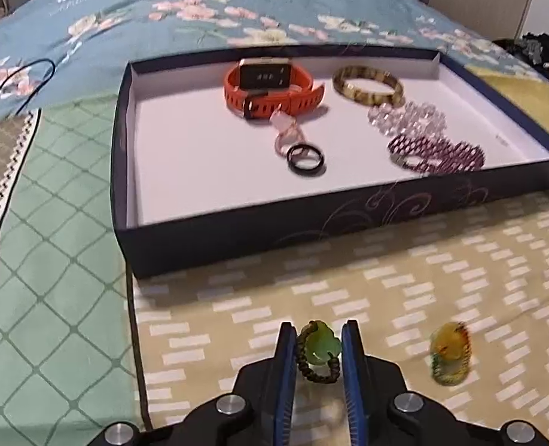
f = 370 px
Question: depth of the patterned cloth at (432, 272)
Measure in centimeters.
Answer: 16.6 centimeters.

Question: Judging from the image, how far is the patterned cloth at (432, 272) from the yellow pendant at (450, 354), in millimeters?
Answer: 49 millimeters.

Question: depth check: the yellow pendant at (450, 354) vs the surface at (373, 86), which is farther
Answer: The surface at (373, 86).

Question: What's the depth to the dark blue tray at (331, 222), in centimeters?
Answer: 16.9 centimeters.

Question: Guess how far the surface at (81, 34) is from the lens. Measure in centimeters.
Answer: 60.1 centimeters.

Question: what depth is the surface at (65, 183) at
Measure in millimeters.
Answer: 201 millimeters.

